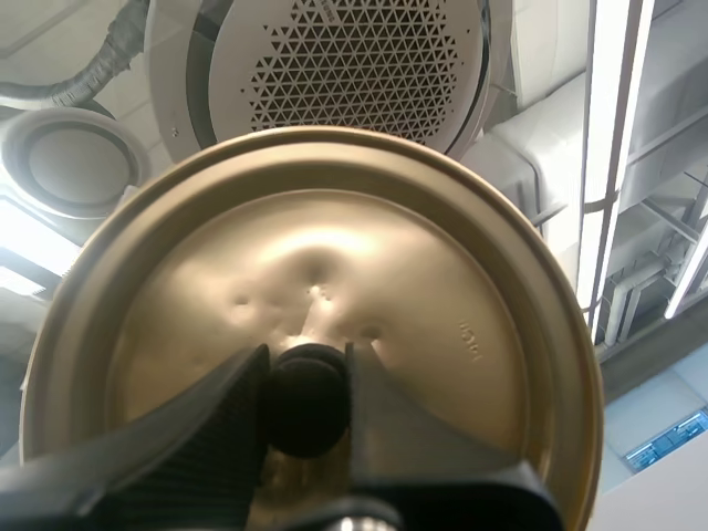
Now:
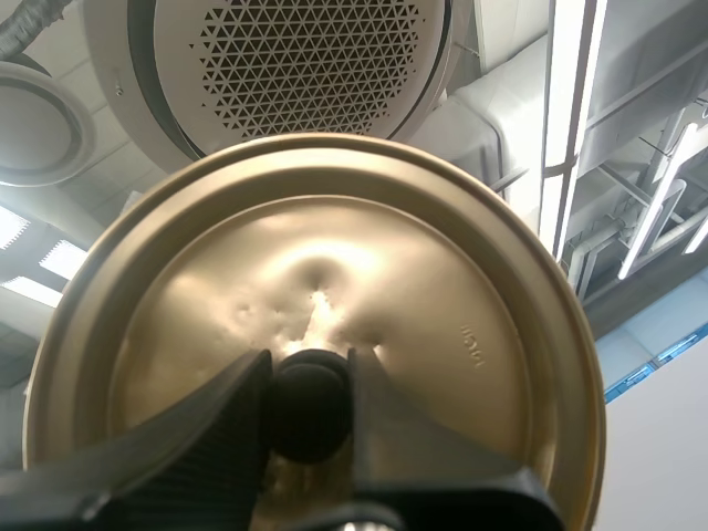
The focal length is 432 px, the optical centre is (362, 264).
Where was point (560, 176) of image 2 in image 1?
[600, 212]
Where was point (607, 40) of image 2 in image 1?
[648, 77]
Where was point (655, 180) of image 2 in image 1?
[703, 216]
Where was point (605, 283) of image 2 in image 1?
[650, 322]
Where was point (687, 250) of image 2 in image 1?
out of view
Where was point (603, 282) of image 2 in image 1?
[648, 321]
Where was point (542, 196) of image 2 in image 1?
[581, 232]
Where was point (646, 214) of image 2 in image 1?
[694, 250]
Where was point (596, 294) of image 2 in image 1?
[641, 334]
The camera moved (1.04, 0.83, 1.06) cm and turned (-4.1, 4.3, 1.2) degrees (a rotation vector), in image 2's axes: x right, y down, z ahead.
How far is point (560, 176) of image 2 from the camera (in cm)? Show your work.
Same point in image 1: (600, 212)
Lens distortion: small
Without the rotation = (600, 212) rotated by (4.1, -4.3, -1.2) degrees = (560, 178)
Disparity in y = 178 − 176 = 2 px, too small to triangulate
Depth by eye ≈ 200.7 cm
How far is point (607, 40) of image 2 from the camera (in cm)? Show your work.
Same point in image 1: (648, 77)
Lens distortion: small
Without the rotation = (648, 77) rotated by (4.1, -4.3, -1.2) degrees = (608, 43)
Disparity in y = 43 − 40 = 3 px, too small to triangulate
Depth by eye ≈ 188.1 cm
